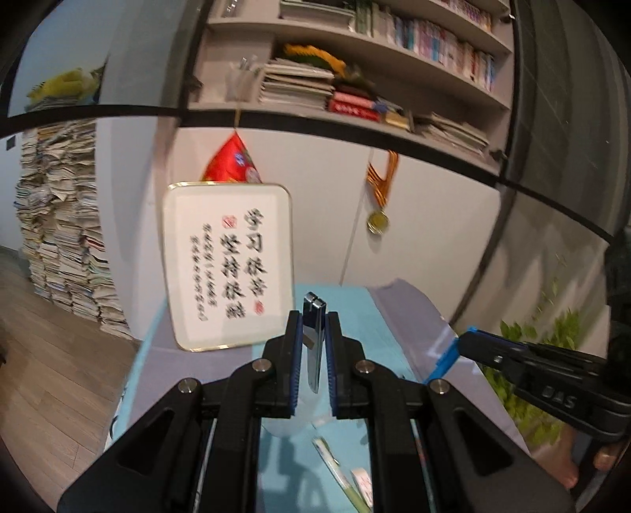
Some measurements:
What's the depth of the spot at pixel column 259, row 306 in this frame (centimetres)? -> 34.8 cm
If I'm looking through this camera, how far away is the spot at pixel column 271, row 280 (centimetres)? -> 35.4 cm
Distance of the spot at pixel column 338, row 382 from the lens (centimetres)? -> 7.3 cm
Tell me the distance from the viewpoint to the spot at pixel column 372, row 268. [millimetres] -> 733 mm
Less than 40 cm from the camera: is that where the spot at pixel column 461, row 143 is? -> no
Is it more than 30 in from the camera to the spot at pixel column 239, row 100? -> no
